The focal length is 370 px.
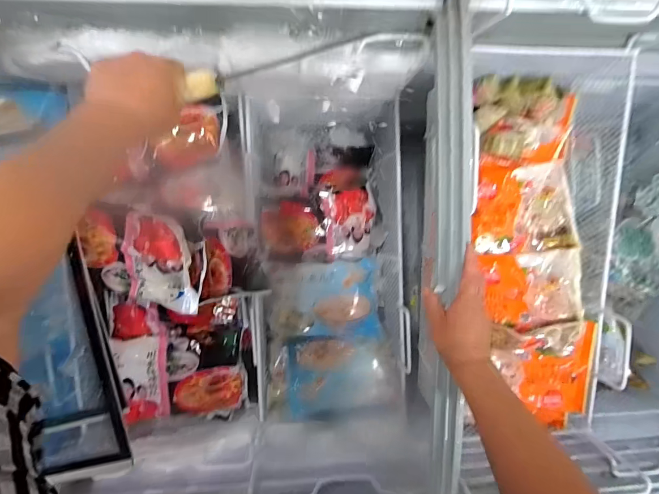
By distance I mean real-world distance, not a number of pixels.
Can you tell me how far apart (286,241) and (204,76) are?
34.3cm

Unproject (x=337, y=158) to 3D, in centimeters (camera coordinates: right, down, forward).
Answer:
(1.6, -18.3, 77.4)

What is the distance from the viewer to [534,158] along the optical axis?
0.624 metres

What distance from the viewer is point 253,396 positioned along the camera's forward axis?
67.9cm

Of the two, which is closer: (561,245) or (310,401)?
(561,245)

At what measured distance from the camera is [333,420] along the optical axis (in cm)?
68.2

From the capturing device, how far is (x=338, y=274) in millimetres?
698

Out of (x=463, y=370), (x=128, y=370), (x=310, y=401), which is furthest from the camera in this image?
(x=310, y=401)

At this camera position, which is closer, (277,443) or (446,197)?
(446,197)

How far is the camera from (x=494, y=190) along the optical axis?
594 mm

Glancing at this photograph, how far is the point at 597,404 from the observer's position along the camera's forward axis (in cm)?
76.4

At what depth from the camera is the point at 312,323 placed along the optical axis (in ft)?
2.238

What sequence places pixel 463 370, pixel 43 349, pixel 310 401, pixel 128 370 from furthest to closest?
1. pixel 310 401
2. pixel 128 370
3. pixel 43 349
4. pixel 463 370

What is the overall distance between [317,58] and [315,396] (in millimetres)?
555

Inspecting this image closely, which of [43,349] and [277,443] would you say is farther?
[277,443]

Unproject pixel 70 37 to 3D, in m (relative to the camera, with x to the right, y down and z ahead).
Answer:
(-0.312, -0.252, 0.450)

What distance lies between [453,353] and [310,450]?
371 mm

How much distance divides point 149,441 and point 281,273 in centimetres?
35.9

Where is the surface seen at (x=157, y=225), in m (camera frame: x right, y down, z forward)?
(-0.243, -0.030, 0.530)

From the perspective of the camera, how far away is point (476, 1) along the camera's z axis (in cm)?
45.1

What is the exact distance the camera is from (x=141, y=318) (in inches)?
24.40

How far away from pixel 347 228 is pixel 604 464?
0.547 metres

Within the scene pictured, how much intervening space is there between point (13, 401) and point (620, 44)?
0.769 m
